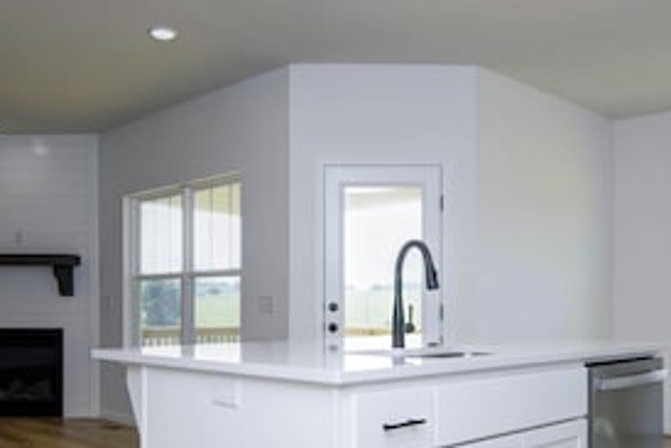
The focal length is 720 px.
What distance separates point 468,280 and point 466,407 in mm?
2837

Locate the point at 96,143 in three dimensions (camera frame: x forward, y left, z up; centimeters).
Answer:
(708, 226, 73)

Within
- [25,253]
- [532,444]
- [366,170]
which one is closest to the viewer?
[532,444]

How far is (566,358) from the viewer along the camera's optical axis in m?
2.35

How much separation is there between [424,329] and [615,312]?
2.36m

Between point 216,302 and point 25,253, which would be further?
point 25,253

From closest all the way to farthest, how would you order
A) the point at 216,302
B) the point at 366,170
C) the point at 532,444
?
1. the point at 532,444
2. the point at 366,170
3. the point at 216,302

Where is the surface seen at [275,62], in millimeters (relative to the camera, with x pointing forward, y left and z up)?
(4917, 386, 1037)

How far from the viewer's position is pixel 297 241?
4822mm

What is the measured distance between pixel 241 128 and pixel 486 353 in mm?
3460

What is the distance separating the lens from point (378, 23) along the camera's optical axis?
422cm

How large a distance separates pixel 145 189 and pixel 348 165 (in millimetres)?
2302

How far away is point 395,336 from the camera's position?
2.50 meters

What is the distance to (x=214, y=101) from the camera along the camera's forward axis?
564 centimetres

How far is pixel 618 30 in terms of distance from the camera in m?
4.28

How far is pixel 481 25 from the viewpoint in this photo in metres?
4.24

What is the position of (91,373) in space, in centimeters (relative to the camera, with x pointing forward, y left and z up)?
(680, 231, -145)

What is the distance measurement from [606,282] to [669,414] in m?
1.22

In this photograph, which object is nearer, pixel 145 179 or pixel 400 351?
pixel 400 351

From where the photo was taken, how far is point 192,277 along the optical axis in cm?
598

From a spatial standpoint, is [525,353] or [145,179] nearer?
[525,353]

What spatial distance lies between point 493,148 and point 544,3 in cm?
127

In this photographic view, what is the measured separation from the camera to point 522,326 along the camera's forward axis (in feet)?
17.0
